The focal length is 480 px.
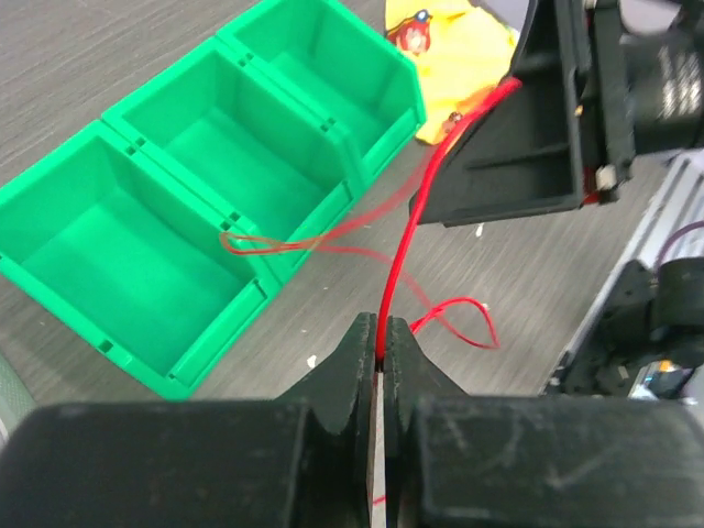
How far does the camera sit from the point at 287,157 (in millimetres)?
464

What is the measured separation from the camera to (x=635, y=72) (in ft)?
0.662

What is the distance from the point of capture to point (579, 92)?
19.2cm

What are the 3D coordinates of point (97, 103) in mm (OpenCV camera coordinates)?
(-230, -145, 446)

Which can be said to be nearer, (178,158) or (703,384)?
(178,158)

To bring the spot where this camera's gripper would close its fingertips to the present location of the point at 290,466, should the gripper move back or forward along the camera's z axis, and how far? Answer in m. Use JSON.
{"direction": "back", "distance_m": 0.116}

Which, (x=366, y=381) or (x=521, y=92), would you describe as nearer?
(x=366, y=381)

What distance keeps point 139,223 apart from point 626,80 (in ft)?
1.230

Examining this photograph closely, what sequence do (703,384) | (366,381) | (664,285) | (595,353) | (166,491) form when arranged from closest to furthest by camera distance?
(166,491) → (366,381) → (664,285) → (595,353) → (703,384)

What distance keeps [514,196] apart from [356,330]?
0.392 ft

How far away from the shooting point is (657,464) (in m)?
0.029

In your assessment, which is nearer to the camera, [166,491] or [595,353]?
[166,491]

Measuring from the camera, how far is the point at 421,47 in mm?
540

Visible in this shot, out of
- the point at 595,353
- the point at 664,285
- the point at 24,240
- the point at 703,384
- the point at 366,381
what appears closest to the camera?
the point at 366,381

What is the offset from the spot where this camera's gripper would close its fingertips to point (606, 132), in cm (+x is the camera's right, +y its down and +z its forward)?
(10.1, -7.6, 4.8)

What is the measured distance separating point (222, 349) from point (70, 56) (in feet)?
1.033

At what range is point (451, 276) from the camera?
479 millimetres

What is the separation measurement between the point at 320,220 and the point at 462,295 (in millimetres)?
165

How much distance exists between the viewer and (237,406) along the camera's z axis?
3.4 centimetres

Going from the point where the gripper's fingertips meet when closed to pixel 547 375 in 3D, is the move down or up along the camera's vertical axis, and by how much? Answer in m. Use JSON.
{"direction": "down", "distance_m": 0.095}

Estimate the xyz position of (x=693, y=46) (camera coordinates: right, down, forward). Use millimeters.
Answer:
(149, -95, 196)

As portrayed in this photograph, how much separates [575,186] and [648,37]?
0.288 feet

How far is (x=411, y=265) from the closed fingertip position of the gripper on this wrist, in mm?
327

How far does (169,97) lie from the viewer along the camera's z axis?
1.312 ft

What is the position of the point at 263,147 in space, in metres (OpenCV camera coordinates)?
(-0.085, -0.113, 0.471)

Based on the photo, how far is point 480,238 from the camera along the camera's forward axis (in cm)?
50.3

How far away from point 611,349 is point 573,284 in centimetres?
7.9
